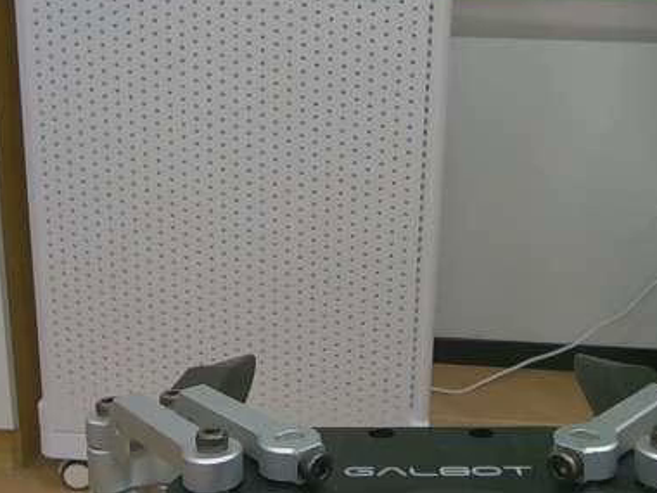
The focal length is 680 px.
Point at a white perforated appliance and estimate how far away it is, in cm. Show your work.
Pixel: (232, 97)
Edge pixels: (25, 118), (441, 118)
Span in the image = 441 - 25 = 416 px
True span ≈ 53.9 cm
Distance = focal length × true span / span in the image = 680 × 53.9 / 416 = 88.1 cm
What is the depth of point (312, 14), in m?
0.828
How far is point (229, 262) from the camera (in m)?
0.897
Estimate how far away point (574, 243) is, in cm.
139.3
